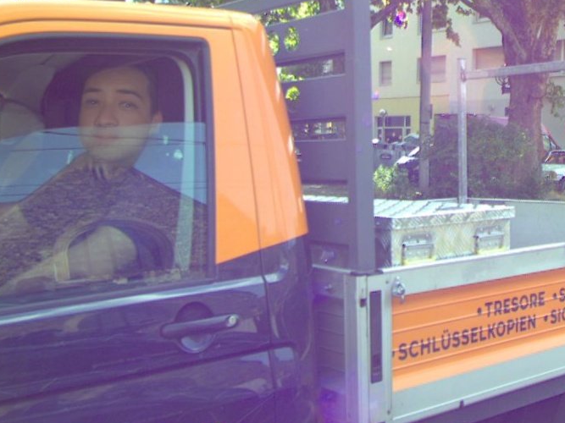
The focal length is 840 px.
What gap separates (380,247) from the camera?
484cm

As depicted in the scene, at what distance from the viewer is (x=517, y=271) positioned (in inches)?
181

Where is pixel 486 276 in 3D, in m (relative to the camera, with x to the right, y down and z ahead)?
(1.13, 0.34, 4.57)

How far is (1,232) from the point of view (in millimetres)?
1906

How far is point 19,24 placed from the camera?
185cm

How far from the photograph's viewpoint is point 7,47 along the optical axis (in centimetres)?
182

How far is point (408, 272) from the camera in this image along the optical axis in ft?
15.4

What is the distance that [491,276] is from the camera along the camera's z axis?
455cm

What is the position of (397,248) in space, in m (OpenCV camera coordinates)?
(0.68, 0.21, 4.89)

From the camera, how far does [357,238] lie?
185 inches

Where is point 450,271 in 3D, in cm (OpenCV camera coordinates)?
(95, 32, 471)

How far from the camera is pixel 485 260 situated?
5099 millimetres
